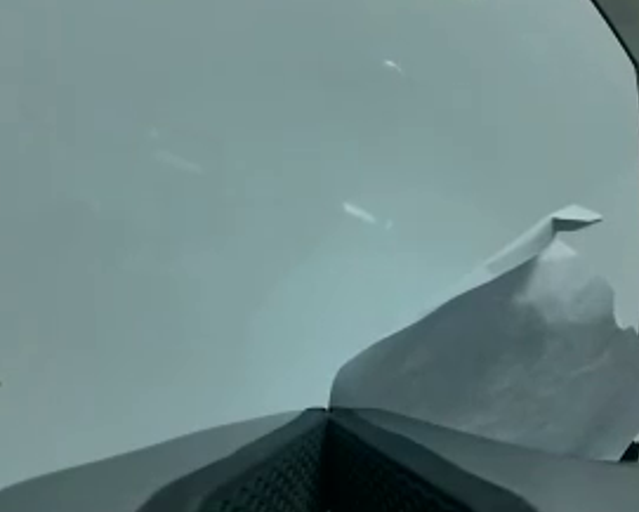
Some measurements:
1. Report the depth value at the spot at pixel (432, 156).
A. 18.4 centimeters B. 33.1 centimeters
A. 18.4 centimeters
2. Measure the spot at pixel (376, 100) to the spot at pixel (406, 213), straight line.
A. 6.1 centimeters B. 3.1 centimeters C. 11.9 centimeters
A. 6.1 centimeters
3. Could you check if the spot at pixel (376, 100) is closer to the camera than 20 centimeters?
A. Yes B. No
A. Yes
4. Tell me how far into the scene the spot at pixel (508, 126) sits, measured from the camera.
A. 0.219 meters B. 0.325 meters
A. 0.219 meters
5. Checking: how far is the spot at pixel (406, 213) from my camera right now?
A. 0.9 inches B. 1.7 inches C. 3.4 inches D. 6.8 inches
D. 6.8 inches
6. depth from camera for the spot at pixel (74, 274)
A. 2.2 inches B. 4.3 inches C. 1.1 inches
B. 4.3 inches
